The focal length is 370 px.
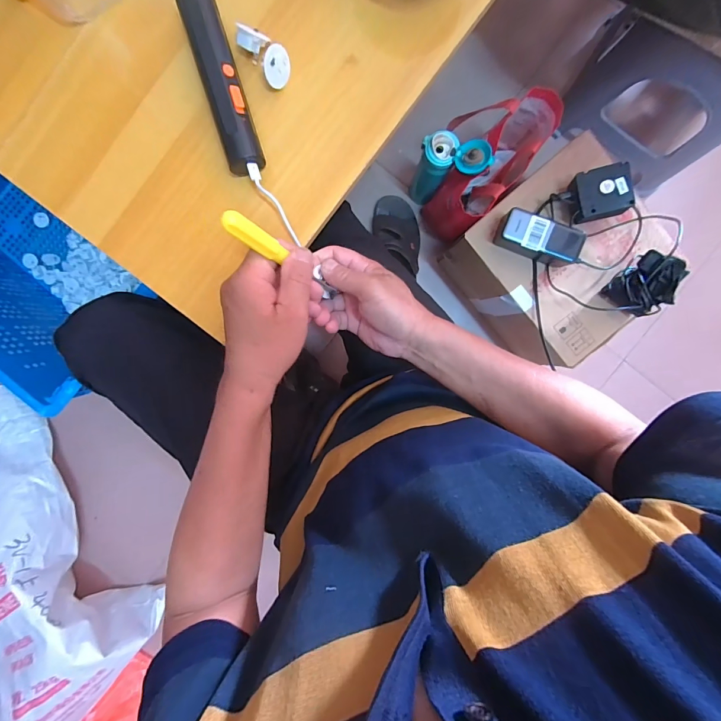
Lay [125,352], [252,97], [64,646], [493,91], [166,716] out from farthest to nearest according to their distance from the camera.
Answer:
[493,91] > [64,646] > [125,352] > [252,97] > [166,716]

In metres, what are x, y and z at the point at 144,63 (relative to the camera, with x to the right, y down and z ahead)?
(-0.218, -0.300, 0.369)

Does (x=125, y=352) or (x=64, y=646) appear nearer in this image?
(x=125, y=352)

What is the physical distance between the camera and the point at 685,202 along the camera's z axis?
37.70 inches

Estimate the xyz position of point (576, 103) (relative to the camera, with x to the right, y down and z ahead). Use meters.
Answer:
(0.447, -0.530, 0.755)

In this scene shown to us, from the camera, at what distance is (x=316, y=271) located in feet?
1.170

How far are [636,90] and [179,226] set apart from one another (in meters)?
1.084

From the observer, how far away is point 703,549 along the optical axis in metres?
0.167

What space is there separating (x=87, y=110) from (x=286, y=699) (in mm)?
527

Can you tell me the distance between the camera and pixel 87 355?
15.77 inches

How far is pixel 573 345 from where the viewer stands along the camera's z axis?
65.9 centimetres

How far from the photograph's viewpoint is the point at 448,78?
77.3 cm

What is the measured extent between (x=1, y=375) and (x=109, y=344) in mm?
342

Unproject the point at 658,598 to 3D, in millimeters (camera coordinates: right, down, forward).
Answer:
(127, 101, 155)

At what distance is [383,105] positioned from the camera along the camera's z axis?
14.52 inches

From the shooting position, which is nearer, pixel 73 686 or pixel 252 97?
pixel 252 97

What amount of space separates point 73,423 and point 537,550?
1046 mm

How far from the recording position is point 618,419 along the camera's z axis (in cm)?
33.1

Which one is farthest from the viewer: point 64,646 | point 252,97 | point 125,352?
point 64,646

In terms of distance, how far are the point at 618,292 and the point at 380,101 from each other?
20.07 inches

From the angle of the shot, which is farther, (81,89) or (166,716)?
(81,89)

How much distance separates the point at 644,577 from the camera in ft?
0.535

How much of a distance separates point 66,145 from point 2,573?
802mm
